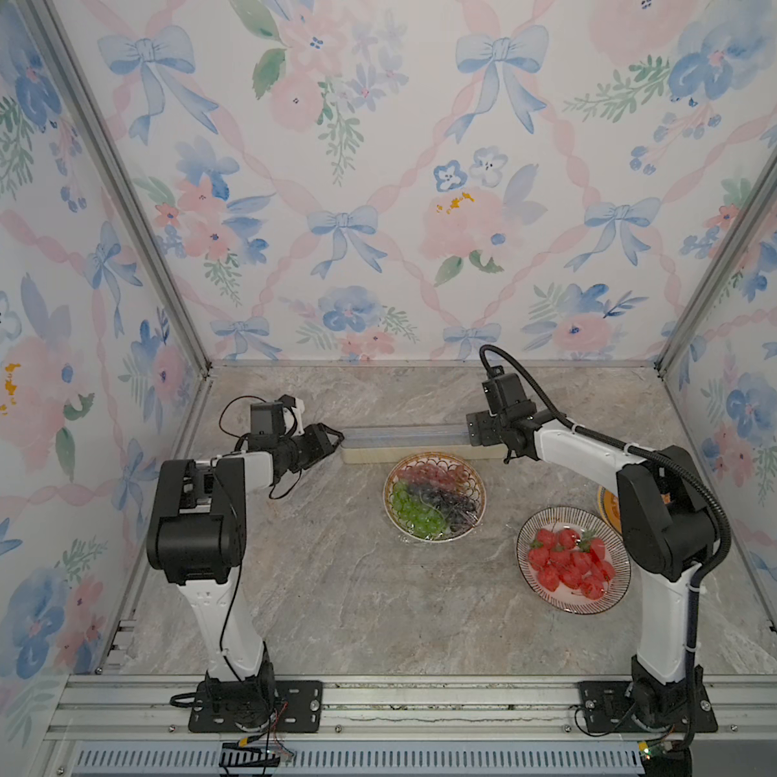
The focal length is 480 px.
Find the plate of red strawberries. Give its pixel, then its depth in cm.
(574, 560), 87.1 cm
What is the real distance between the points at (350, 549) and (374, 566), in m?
0.058
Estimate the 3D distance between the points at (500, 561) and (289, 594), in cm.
39.3
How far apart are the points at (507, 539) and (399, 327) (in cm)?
56.6
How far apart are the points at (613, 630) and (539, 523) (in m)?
0.216
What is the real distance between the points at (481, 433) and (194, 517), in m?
0.552
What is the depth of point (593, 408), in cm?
115.1
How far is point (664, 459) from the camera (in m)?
0.581
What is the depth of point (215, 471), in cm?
59.0
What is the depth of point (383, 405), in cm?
115.4
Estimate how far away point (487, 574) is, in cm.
89.9
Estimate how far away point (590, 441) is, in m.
0.652
